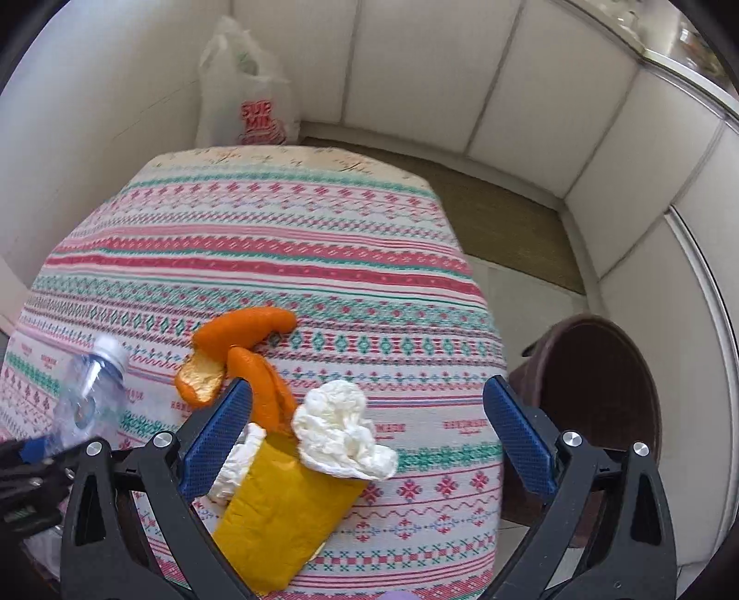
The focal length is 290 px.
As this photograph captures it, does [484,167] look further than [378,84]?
Yes

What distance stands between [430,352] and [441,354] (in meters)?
0.010

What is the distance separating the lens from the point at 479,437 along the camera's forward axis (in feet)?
0.661

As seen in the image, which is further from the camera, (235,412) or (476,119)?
(476,119)

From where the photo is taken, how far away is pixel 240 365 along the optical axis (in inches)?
7.11

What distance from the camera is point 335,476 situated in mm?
142

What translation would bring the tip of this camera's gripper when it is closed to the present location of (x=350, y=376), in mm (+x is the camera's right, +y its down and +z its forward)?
(-16, 21, 85)

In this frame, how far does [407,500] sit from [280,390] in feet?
0.407

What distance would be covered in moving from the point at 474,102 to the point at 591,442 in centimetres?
87.1

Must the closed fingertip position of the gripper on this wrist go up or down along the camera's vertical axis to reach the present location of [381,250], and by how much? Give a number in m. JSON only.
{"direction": "up", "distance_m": 0.090}

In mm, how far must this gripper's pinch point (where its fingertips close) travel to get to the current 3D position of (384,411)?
87

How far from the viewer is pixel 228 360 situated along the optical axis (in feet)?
0.605

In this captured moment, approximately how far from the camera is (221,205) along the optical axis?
0.295 meters

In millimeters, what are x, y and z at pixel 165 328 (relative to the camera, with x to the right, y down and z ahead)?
(-184, 25, 208)

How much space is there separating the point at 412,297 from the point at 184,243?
248 mm

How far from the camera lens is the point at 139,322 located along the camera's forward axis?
205mm

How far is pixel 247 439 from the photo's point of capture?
0.159 meters

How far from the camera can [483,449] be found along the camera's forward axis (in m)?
0.197

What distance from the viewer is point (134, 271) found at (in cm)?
23.1

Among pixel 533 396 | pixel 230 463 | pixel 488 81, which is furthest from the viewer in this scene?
pixel 488 81

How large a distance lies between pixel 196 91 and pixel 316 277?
770 mm

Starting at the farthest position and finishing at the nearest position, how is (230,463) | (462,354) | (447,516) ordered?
(462,354)
(447,516)
(230,463)

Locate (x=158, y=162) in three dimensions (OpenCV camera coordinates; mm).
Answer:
(-358, -235, 340)

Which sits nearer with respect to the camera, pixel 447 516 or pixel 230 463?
pixel 230 463

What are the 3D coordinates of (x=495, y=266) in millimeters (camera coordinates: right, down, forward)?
(327, -91, 685)

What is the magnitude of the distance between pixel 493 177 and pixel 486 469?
93.9cm

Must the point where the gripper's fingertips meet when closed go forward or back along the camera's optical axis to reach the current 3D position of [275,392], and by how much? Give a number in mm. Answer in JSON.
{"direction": "forward", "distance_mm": 52}
